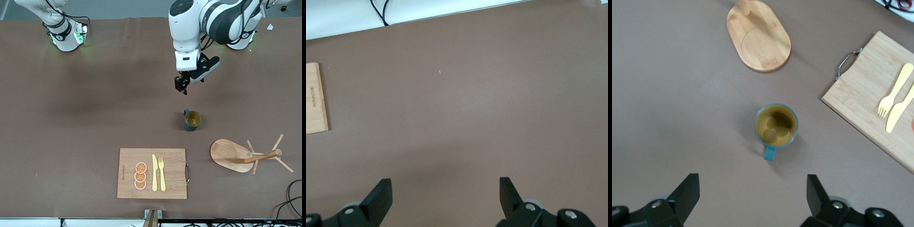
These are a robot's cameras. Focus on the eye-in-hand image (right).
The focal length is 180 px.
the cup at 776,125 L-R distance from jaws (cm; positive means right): 4
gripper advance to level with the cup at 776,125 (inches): 11
